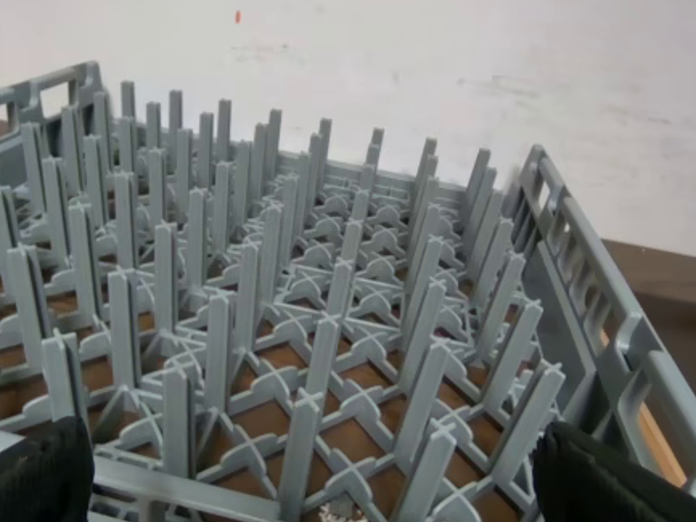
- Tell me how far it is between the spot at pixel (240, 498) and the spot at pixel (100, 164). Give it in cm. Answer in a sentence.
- The vector from the spot at pixel (240, 498) to the spot at pixel (100, 164) has a length of 39.7 cm.
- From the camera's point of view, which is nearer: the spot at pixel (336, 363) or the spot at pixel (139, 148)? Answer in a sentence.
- Depth-wise, of the spot at pixel (336, 363) and the spot at pixel (139, 148), the nearer is the spot at pixel (336, 363).
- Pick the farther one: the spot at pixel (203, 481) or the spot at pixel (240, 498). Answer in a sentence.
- Depth comparison of the spot at pixel (203, 481) and the spot at pixel (240, 498): the farther is the spot at pixel (203, 481).
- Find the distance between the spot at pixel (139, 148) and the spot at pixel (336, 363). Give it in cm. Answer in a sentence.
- The spot at pixel (139, 148) and the spot at pixel (336, 363) sit about 35.7 cm from each other.
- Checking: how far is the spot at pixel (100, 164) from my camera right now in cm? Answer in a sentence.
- The camera is separated from the spot at pixel (100, 164) by 46.3 cm.
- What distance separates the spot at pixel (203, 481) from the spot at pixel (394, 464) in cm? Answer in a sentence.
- A straight line from the spot at pixel (203, 481) to the spot at pixel (394, 464) would be 10.3 cm long.
